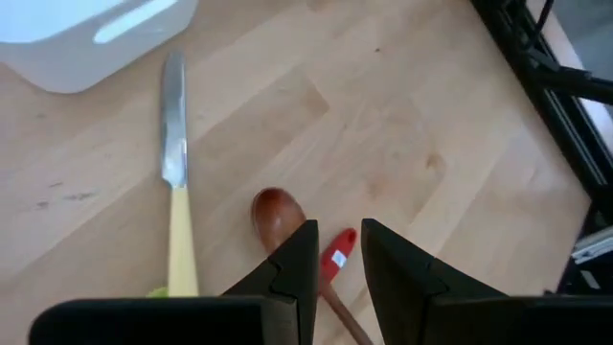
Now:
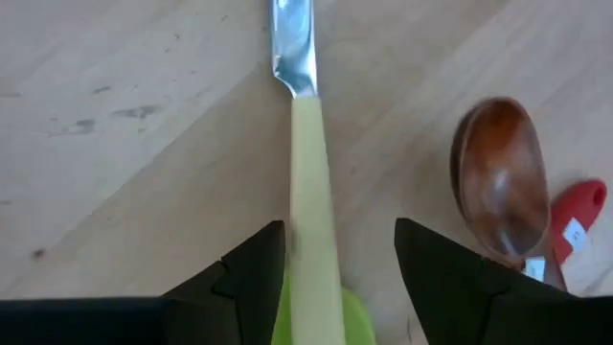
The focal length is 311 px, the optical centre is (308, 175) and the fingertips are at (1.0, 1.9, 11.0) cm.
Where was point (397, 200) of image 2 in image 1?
[238, 243]
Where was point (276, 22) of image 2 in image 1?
[166, 147]
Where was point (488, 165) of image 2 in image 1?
[270, 220]
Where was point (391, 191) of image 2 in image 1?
[234, 238]
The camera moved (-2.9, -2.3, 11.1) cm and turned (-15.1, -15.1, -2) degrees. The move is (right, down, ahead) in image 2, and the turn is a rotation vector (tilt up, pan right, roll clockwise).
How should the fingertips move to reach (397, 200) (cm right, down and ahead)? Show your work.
In image 1: (238, 243)
Lens distortion: small
With the camera's turn undone = (238, 243) rotated by (15.1, 15.1, 2) degrees = (321, 158)
Shift in x = 321 - 397 = -76 px
Pixels from centre = 321 - 308 = 13 px
Depth = (focal length * move right - pixels from centre * move ahead) / shift = (311 * (-2.9) - 13 * 11.1) / (-76) = (-901.9 - 144.3) / (-76) = -1046.2 / (-76) = 13.8 cm
Right of the camera = (x - centre x) * depth / focal length = (397 - 308) * 13.8 / 311 = 3.9 cm
Down from the camera = (y - centre y) * depth / focal length = (200 - 175) * 13.8 / 311 = 1.1 cm
Offset = (right, down, depth) - fingertips = (3.9, 1.1, 13.8) - (1.0, 1.9, 11.0) = (2.9, -0.8, 2.8) cm
Between the fingers? no
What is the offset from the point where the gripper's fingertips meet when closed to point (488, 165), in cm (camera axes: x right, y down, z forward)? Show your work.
In image 1: (270, 220)
Lens distortion: small
With the camera's turn undone = (270, 220) rotated by (15.1, 15.1, 2) degrees = (353, 137)
Shift in x = 353 - 488 = -135 px
Pixels from centre = 353 - 308 = 45 px
Depth = (focal length * move right - pixels from centre * move ahead) / shift = (311 * (-2.9) - 45 * 11.1) / (-135) = (-901.9 - 499.5) / (-135) = -1401.4 / (-135) = 10.4 cm
Right of the camera = (x - centre x) * depth / focal length = (488 - 308) * 10.4 / 311 = 6.0 cm
Down from the camera = (y - centre y) * depth / focal length = (165 - 175) * 10.4 / 311 = -0.3 cm
Offset = (right, down, depth) - fingertips = (6.0, -0.3, 10.4) - (1.0, 1.9, 11.0) = (5.0, -2.2, -0.6) cm
Between the fingers? no
